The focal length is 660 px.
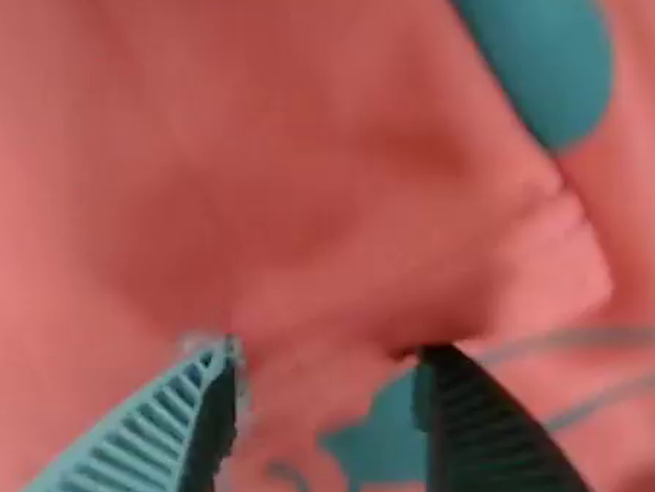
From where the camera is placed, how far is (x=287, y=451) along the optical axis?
0.448 ft

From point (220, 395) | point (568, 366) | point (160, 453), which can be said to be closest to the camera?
point (160, 453)

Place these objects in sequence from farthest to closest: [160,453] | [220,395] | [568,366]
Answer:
[568,366], [220,395], [160,453]

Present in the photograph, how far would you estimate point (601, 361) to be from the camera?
140 millimetres

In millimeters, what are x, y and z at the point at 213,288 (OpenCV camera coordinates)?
(-22, 8, 125)

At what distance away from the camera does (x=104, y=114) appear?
0.112 m

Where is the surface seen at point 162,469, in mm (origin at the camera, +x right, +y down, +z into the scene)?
(-23, 32, 92)

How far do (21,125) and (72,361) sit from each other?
0.046 meters

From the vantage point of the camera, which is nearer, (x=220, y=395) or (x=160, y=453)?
(x=160, y=453)

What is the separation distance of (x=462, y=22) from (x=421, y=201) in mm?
31

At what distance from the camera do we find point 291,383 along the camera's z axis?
5.18 inches

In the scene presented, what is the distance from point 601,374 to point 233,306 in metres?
0.078

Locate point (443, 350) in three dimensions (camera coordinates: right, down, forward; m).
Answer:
(0.022, 0.020, 0.126)

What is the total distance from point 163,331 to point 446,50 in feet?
0.239

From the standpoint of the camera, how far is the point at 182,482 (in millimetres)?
90

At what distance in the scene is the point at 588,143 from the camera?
120 millimetres

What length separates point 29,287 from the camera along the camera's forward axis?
12.0 centimetres

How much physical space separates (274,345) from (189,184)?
0.036 metres

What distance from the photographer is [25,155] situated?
11.2 cm

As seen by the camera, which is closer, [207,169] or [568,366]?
[207,169]

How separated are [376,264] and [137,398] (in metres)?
0.050

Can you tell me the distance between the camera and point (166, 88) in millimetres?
112
